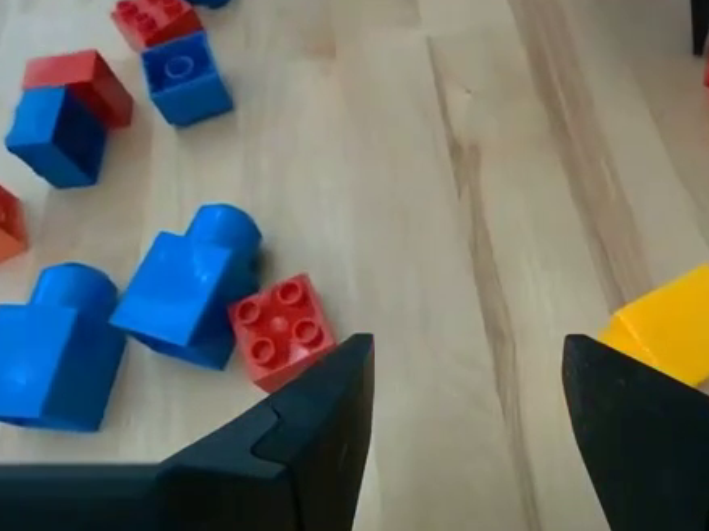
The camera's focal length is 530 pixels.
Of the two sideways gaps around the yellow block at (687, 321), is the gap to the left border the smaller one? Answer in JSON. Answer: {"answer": "no"}
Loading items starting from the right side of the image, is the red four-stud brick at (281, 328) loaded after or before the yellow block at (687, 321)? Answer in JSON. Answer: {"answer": "after"}
